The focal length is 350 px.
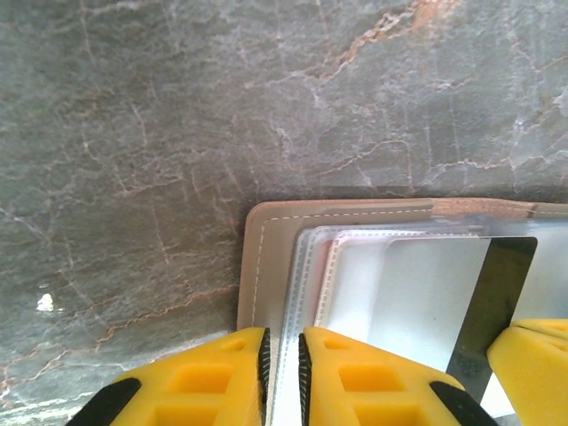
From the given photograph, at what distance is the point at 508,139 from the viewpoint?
0.112 m

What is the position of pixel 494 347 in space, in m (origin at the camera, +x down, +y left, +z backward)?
(0.047, -0.076, -0.123)

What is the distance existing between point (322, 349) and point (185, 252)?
3.9cm

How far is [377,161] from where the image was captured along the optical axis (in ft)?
0.316

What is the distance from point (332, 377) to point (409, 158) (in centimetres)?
6.5

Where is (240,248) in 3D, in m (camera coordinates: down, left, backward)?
(0.009, 0.010, -0.091)

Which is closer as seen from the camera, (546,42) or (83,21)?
(83,21)

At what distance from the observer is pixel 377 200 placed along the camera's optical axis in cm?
10.1

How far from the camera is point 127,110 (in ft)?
0.227

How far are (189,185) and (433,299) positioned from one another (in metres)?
0.085

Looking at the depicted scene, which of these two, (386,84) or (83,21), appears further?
(386,84)

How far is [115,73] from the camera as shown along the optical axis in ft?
0.217

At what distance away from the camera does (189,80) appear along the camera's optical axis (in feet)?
0.234

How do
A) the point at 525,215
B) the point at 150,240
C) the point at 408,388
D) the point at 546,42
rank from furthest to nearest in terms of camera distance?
the point at 525,215, the point at 546,42, the point at 150,240, the point at 408,388

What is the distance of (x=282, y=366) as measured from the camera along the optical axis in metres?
0.104

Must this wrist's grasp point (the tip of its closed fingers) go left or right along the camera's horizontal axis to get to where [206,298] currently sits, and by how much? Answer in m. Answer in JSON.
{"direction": "left", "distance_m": 0.021}

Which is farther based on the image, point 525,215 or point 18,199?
point 525,215

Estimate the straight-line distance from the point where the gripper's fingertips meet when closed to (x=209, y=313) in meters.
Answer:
0.022

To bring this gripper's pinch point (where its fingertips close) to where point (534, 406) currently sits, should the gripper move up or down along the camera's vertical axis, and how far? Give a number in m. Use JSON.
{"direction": "down", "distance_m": 0.023}

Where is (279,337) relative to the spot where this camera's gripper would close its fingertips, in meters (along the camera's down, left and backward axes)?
(0.001, 0.001, -0.007)

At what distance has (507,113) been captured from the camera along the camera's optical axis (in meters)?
0.108

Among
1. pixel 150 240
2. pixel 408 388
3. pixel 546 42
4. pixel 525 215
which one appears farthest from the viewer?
pixel 525 215

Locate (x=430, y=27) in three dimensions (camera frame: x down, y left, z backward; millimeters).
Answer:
(-47, -38, -87)

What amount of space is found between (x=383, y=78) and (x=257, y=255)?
0.055m

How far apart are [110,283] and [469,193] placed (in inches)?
4.34

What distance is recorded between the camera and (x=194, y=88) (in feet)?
0.237

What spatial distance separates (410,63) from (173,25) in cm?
5.8
